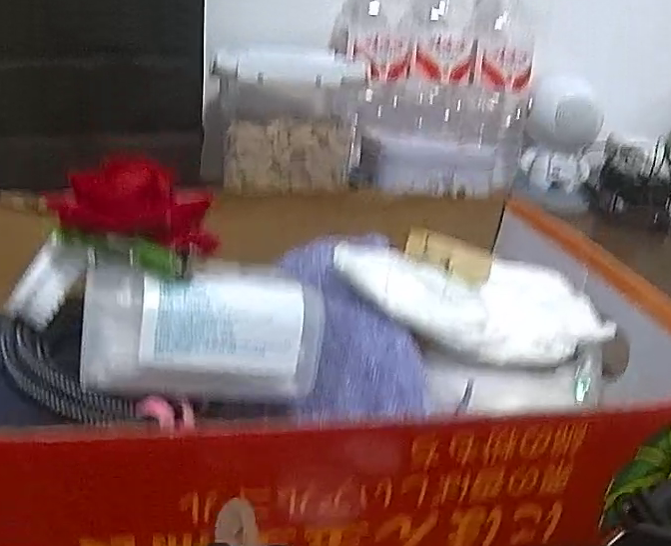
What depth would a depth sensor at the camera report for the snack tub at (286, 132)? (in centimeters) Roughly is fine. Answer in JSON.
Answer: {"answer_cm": 57}
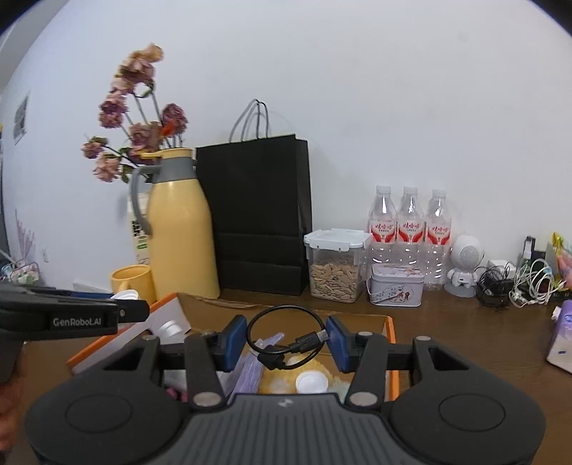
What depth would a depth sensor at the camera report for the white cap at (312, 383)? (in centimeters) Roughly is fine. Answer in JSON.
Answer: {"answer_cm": 22}
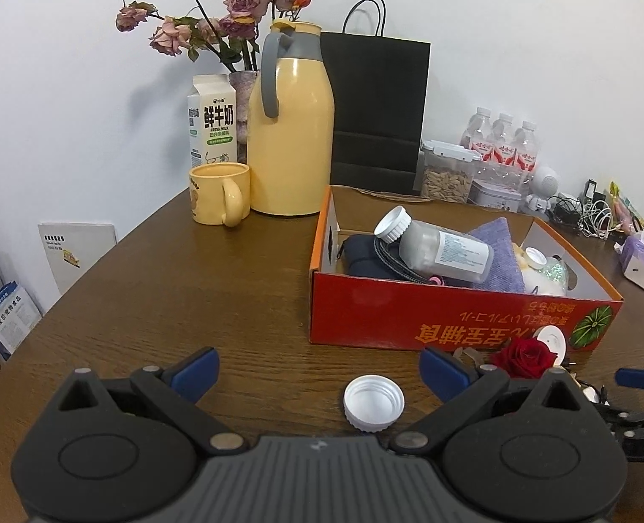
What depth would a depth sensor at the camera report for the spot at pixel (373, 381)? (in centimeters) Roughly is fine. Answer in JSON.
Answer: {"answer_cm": 20}
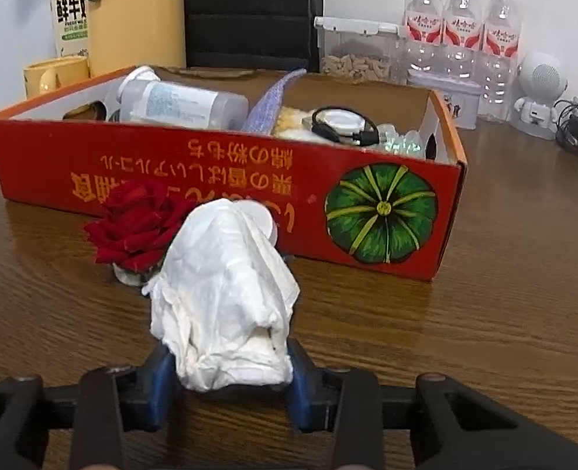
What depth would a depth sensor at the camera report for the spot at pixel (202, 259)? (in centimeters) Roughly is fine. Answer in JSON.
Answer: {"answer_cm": 13}
